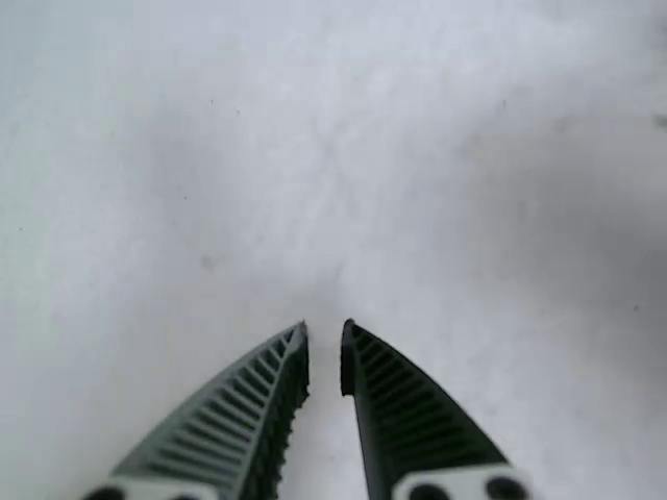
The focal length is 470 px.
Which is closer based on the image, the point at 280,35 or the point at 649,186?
the point at 649,186

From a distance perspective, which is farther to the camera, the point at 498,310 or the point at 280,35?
the point at 280,35

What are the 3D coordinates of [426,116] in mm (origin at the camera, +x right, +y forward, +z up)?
(34, 169, 48)

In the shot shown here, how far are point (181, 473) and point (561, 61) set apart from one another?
16.6 centimetres

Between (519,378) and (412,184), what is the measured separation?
0.071 m

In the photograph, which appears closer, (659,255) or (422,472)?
(422,472)

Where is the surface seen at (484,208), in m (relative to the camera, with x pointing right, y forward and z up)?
(0.050, 0.156, 0.013)

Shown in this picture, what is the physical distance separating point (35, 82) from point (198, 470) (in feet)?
0.696

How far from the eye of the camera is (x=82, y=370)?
178mm

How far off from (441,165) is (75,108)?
16.1cm

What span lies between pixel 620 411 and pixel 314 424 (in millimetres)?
91

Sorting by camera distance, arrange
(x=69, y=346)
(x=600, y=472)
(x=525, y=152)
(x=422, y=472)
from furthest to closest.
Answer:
(x=69, y=346) > (x=525, y=152) > (x=600, y=472) > (x=422, y=472)

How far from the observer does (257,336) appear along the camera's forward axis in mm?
165

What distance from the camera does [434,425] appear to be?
9.3 cm

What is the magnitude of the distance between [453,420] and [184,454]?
0.052m

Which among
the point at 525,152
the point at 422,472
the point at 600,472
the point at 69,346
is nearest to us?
the point at 422,472

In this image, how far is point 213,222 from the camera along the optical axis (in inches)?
7.07

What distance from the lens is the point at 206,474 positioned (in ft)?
0.265

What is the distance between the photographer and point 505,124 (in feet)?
0.528

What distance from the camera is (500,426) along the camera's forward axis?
0.463 feet

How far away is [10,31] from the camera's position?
0.231 metres

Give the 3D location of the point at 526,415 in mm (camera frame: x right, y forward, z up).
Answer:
(57, 140, -49)

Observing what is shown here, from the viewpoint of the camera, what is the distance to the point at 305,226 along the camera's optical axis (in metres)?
0.170
